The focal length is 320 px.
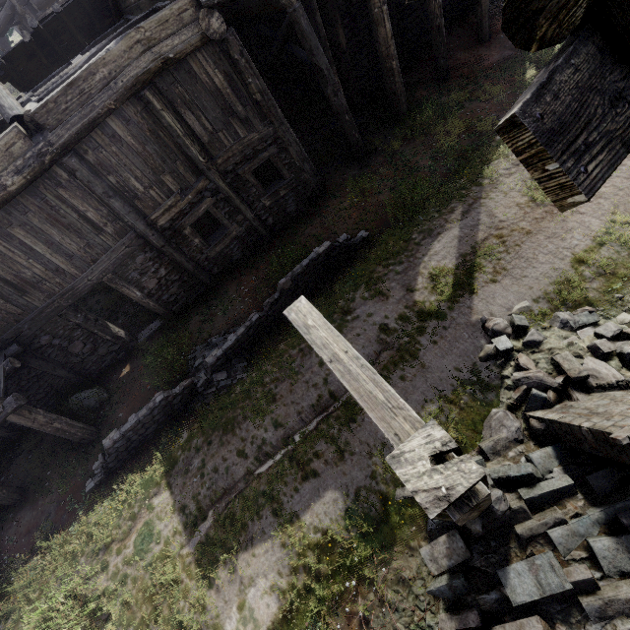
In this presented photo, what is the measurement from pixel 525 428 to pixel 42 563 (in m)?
10.5

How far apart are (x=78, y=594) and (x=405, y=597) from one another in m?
6.49

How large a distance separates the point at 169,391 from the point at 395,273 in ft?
20.7

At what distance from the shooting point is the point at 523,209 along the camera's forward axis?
7.60m

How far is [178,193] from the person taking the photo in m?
8.70

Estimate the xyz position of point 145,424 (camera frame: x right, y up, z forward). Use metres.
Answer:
(-4.15, -2.68, 7.70)

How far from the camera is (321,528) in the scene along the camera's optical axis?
548 centimetres

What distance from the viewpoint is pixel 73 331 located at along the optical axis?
906cm

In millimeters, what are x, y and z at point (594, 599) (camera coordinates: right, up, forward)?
(3141, -3207, 3545)

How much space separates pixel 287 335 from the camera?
8.23m

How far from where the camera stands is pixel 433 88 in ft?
40.2

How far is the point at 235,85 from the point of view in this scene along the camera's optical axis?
816cm

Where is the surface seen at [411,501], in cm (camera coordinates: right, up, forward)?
(163, -313, 528)

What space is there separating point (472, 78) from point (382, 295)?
32.7 ft

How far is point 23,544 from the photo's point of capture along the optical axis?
7605mm

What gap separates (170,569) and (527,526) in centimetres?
618

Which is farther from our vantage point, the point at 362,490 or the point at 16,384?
the point at 16,384

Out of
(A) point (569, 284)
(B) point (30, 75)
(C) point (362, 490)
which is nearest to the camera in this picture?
(C) point (362, 490)

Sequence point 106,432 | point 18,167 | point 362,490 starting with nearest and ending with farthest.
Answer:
point 362,490, point 18,167, point 106,432

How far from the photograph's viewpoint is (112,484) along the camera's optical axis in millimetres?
7656

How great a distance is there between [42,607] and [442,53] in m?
18.8

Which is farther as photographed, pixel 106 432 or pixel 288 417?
pixel 106 432

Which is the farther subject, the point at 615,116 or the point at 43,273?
the point at 43,273
